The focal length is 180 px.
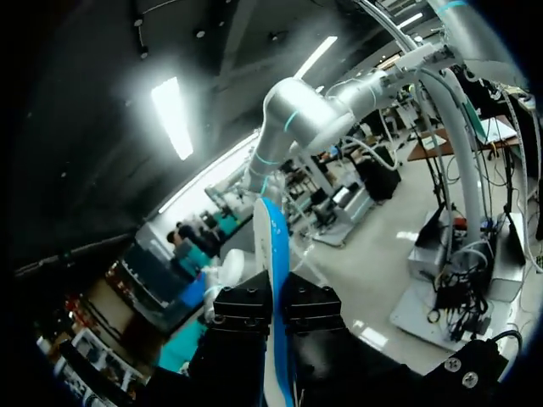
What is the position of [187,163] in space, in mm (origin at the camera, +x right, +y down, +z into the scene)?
(-2135, -1076, 3825)

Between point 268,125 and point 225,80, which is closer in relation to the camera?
point 268,125

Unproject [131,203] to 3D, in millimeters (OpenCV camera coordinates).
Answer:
(-3489, -122, 3265)

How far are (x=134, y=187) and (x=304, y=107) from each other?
4102 millimetres

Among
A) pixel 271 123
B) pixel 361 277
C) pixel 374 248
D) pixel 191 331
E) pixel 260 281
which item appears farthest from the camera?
pixel 374 248

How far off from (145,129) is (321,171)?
264.9cm

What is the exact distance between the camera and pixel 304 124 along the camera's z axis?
1.069ft

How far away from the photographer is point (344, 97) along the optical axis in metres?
0.334

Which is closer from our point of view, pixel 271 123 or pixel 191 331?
pixel 271 123

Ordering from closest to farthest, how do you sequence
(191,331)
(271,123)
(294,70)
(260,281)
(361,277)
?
1. (260,281)
2. (271,123)
3. (191,331)
4. (361,277)
5. (294,70)

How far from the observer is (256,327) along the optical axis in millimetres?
65

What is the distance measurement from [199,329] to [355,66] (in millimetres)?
5826

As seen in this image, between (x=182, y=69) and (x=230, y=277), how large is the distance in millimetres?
2490

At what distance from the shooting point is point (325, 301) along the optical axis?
7.2 cm

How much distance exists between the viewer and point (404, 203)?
158.3 cm

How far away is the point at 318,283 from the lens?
1528 mm

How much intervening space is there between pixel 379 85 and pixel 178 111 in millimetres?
1993

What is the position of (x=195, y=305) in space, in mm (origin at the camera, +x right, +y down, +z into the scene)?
(-707, 855, 1288)

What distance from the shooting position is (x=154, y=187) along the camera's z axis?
356.9 cm

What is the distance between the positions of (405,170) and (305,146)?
245.0cm

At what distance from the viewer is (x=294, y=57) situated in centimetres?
258.5

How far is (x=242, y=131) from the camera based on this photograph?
13.155 ft

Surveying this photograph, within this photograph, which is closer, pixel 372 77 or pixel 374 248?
pixel 372 77
